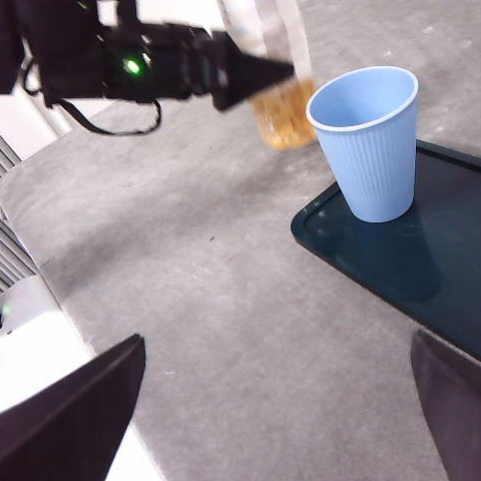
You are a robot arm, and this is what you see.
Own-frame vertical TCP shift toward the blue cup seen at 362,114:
up
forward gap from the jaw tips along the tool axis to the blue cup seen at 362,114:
0.284 m
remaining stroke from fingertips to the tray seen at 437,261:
0.211 m
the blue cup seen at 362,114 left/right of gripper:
right
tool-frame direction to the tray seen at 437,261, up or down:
down
